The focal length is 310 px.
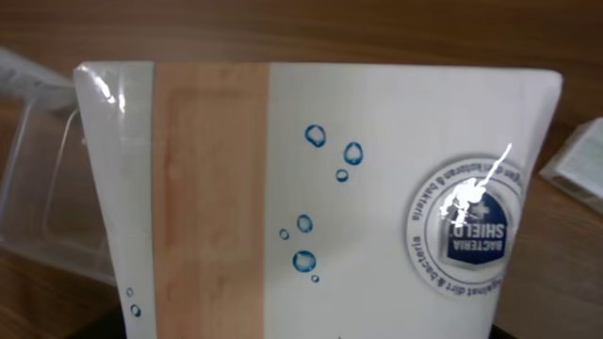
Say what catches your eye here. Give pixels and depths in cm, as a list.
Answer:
- container [39, 188]: 35.4 cm

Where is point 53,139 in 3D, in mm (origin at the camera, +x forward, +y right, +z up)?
(359, -291, 34)

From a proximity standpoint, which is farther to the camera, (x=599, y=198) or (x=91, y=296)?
(x=91, y=296)

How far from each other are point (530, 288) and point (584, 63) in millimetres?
188

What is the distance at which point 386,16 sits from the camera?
0.955 feet

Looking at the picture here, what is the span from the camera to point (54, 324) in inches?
12.91

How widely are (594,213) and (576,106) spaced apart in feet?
0.28

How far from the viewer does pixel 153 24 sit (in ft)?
1.15

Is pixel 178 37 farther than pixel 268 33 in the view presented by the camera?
Yes

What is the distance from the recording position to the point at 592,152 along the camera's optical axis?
0.714ft

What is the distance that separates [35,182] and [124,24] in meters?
0.21

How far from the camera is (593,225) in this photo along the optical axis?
0.764 ft

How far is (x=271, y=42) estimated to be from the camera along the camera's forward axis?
314mm

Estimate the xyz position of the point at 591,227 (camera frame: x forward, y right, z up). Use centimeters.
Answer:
(23.3, 22.5, -4.5)

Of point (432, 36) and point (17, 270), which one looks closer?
point (432, 36)

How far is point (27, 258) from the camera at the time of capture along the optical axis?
34.5cm

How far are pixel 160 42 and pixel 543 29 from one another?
377mm

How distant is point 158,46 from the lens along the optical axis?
34.5 cm
